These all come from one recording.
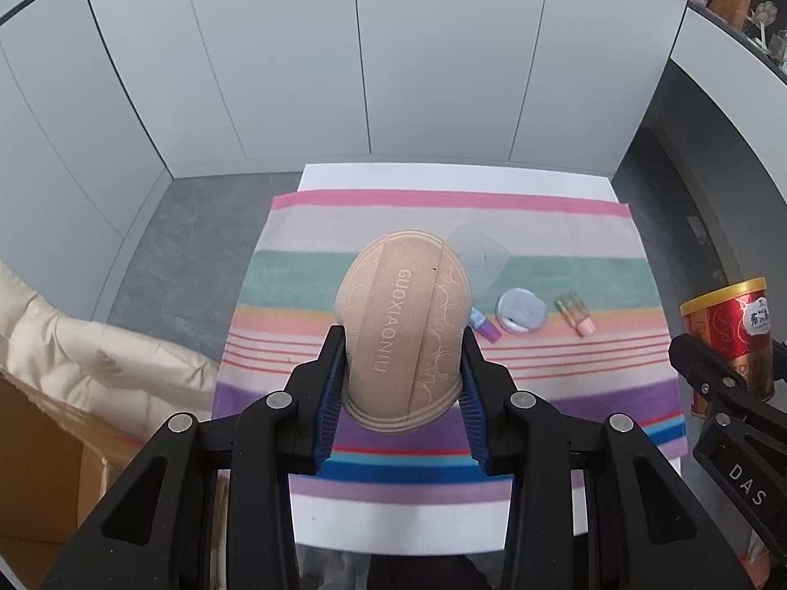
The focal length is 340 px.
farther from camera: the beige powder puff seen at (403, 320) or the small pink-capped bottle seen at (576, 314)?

small pink-capped bottle

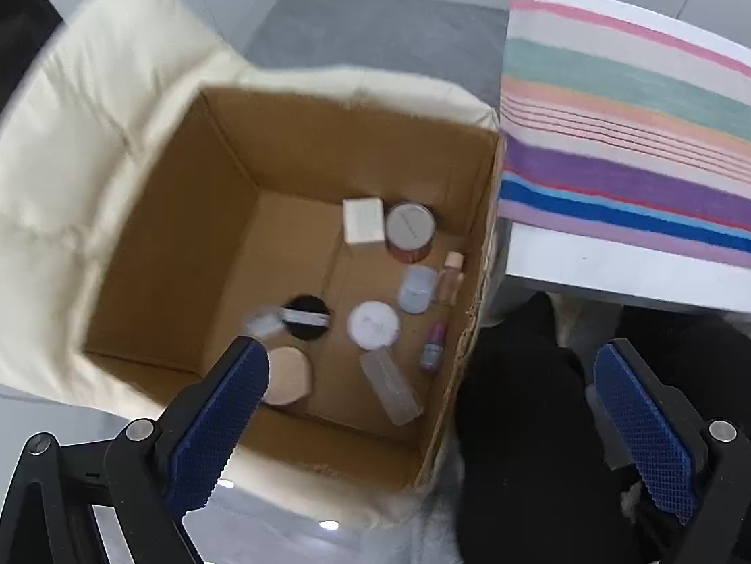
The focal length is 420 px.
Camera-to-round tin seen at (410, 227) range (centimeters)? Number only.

45.3

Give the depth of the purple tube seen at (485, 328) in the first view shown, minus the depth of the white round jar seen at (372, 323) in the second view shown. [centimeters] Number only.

-8.8

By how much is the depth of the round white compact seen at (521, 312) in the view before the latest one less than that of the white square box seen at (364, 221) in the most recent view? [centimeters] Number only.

9.4

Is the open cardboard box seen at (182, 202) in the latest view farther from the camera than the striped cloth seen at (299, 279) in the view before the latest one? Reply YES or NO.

NO.

